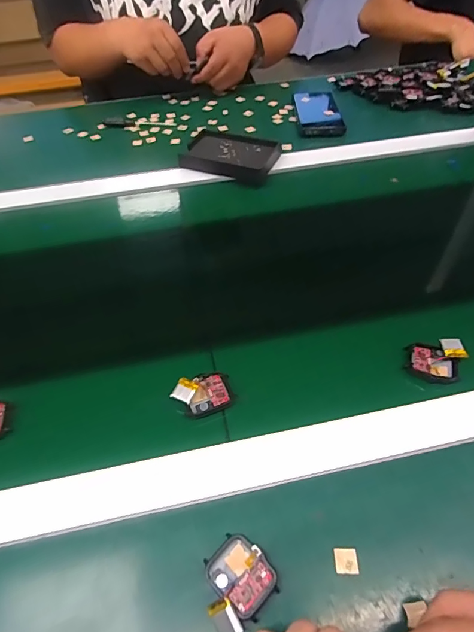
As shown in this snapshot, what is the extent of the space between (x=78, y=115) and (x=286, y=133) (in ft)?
1.28

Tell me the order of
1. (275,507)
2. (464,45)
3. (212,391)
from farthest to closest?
(464,45) → (275,507) → (212,391)

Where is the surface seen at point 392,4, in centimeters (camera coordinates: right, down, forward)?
(39.5, -78.8, 101.4)

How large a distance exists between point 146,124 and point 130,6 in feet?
0.86

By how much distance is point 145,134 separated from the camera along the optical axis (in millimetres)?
707

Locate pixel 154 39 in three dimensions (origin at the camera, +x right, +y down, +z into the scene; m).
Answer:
(-0.147, -0.493, 0.713)

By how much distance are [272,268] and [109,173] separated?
12.79 inches

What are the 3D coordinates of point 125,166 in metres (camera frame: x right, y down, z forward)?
(-0.181, -0.245, 0.654)

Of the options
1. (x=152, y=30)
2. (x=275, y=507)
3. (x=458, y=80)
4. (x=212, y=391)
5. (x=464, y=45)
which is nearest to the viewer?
(x=212, y=391)

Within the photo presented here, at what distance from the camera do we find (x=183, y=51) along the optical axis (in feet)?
2.40

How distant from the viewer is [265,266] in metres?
0.75

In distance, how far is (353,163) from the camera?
1.954ft

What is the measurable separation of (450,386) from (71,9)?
99.0cm

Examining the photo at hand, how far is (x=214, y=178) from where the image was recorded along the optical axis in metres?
0.60

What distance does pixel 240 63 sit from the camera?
77.3 cm

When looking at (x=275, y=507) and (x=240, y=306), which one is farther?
(x=240, y=306)

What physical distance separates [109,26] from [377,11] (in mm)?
717

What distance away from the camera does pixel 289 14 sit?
2.955 ft

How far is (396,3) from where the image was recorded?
39.71 inches

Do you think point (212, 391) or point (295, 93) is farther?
point (295, 93)

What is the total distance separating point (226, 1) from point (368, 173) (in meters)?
0.52

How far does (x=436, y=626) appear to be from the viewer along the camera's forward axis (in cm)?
22.1

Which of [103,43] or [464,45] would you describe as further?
[464,45]
